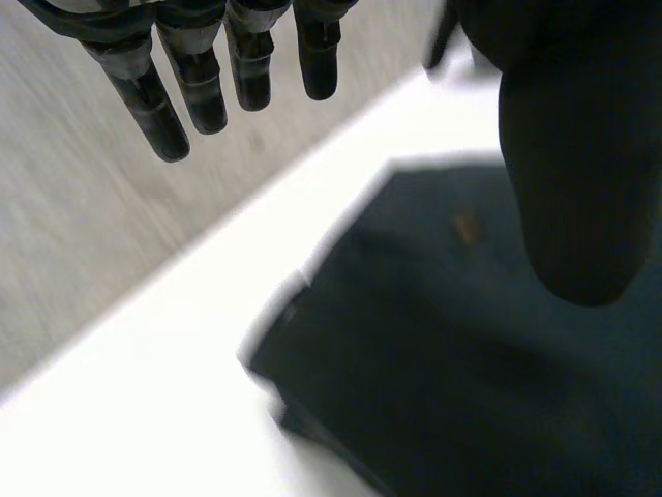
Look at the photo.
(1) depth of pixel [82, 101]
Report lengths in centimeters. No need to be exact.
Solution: About 53 cm from the camera.
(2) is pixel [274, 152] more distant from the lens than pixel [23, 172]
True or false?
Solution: true
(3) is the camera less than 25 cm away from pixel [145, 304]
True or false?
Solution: false
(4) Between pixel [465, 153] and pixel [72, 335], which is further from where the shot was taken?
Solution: Looks like pixel [72, 335].
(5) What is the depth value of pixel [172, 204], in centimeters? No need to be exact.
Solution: About 62 cm.
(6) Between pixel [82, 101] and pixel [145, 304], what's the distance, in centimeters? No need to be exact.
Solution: Best guess: 29 cm.
